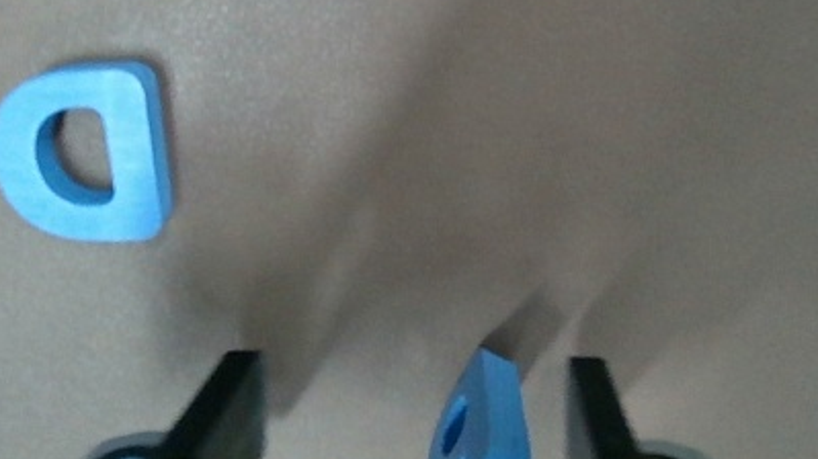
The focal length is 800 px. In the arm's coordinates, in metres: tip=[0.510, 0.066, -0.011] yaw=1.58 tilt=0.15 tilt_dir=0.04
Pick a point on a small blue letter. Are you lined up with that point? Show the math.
Small blue letter: pixel (478, 433)
Spot straight below the gripper: (413, 413)
Error right in the picture ≈ 0.013 m
Error up in the picture ≈ 0.014 m (as if seen from straight overhead; perspective puts the point's pixel below the landing spot)
Picture right, in the arm's axes = (cos(yaw), sin(yaw)) = (cos(1.58), sin(1.58)) = (-0.009, 1.000)
Picture up, in the arm's axes = (-sin(yaw), cos(yaw)) = (-1.000, -0.009)
Move = error right × picture right + error up × picture up = 0.013 × (-0.009, 1.000) + 0.014 × (-1.000, -0.009) = (-0.014, 0.013) m
Target = tip + move = (0.510, 0.066) + (-0.014, 0.013) = (0.496, 0.079) m
Distance to move = √((-0.014)² + 0.013²) = 0.019 m
Lined up (within 0.02 m)? 0.019 < 0.02, so yes
